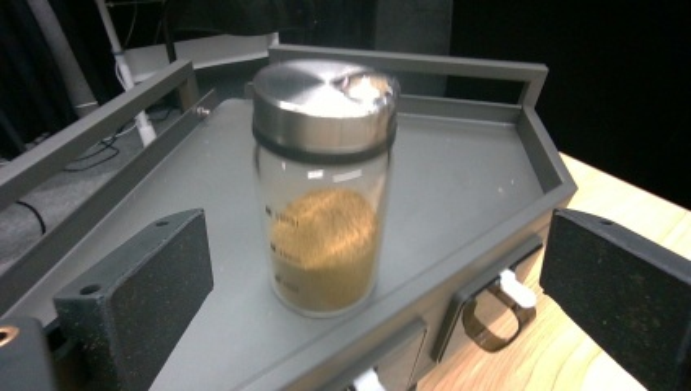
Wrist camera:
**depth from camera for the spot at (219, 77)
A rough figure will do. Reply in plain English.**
I'd estimate 2.0 metres.

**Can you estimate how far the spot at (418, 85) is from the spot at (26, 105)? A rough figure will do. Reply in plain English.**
About 1.9 metres, straight-line.

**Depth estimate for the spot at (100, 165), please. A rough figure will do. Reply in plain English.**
Maybe 1.8 metres.

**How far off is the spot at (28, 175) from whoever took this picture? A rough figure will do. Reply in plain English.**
It's roughly 0.2 metres from the lens.

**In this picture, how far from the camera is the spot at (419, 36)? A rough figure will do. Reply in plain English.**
It's about 1.2 metres away.

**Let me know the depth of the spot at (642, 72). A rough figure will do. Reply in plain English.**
Around 0.8 metres.

